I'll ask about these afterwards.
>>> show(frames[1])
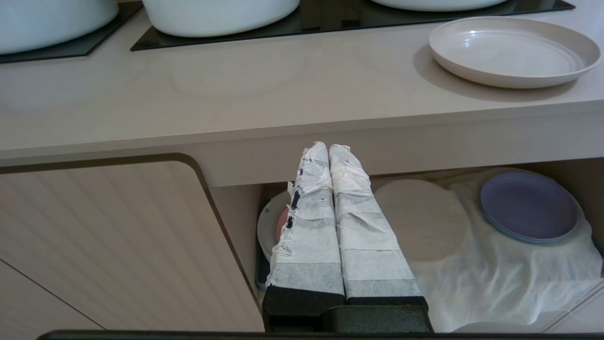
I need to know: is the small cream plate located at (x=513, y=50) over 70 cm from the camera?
nope

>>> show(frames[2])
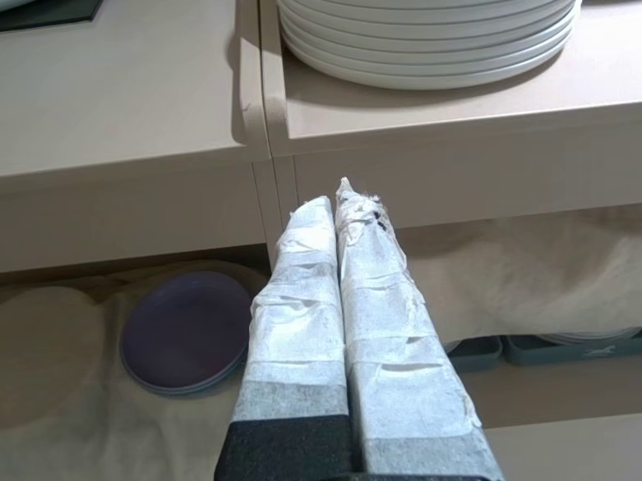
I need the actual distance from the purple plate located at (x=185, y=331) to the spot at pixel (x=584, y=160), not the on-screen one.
The straight-line distance between the purple plate located at (x=185, y=331) and the spot at pixel (x=584, y=160) is 55.5 cm.

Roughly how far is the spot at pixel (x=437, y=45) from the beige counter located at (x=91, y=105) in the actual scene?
In the real scene, the spot at pixel (x=437, y=45) and the beige counter located at (x=91, y=105) are separated by 26.7 cm, point to point.

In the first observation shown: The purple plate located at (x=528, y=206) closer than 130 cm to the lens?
yep

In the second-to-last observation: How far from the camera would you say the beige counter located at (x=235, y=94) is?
The distance from the camera to the beige counter located at (x=235, y=94) is 41.7 cm.

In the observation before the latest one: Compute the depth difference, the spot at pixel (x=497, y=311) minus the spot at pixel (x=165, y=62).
Taking the spot at pixel (x=165, y=62) as the reference, the spot at pixel (x=497, y=311) is farther away by 20.6 cm.

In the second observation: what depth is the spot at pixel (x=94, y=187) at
The spot at pixel (x=94, y=187) lies at roughly 36.9 cm from the camera.

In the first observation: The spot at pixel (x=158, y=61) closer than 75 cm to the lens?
yep

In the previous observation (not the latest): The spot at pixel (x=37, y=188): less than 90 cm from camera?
yep

